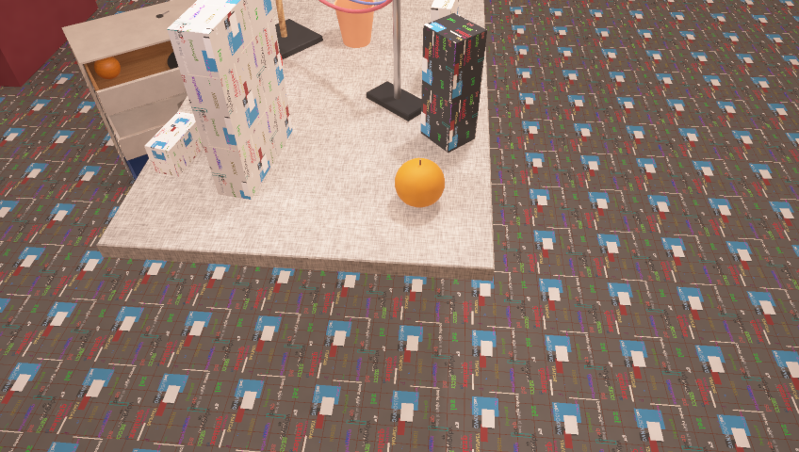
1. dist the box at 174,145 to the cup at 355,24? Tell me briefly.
Straight line: 48.7cm.
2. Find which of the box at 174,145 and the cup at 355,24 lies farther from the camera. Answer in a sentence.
The cup is further away.
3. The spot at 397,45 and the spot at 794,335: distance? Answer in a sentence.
I get 144.4cm.
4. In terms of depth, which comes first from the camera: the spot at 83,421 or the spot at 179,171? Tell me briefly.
Looks like the spot at 179,171.
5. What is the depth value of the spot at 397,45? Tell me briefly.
Close to 102.3cm.
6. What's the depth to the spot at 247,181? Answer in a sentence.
That's 90.5cm.
